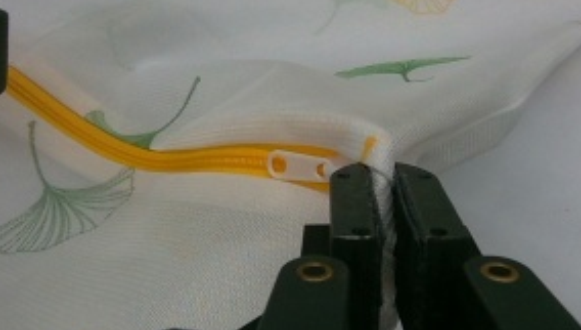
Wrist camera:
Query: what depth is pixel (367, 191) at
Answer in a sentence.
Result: Pixel (367, 191) is at a depth of 3.5 inches.
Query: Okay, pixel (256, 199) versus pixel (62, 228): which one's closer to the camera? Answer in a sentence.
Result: The nearer to the camera, of pixel (256, 199) and pixel (62, 228), is pixel (256, 199).
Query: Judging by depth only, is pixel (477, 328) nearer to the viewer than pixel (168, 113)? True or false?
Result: true
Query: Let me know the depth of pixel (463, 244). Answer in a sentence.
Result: Measured from the camera, pixel (463, 244) is 2.8 inches away.
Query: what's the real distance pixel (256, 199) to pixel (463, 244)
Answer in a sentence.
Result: The 3D distance between pixel (256, 199) and pixel (463, 244) comes to 3.0 inches.
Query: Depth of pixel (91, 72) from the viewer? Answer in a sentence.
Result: Looking through the camera, pixel (91, 72) is about 8.1 inches away.
